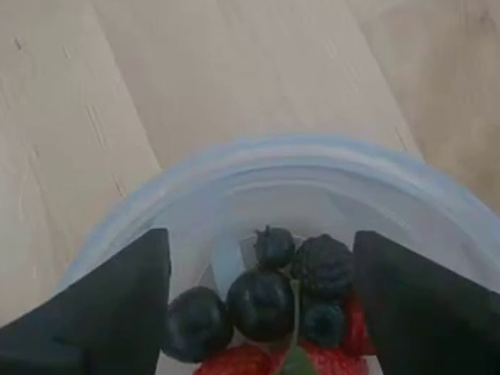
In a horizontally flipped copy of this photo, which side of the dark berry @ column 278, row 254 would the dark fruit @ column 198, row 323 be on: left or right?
Right.
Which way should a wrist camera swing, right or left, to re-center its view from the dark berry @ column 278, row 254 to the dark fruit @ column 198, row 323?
Left.
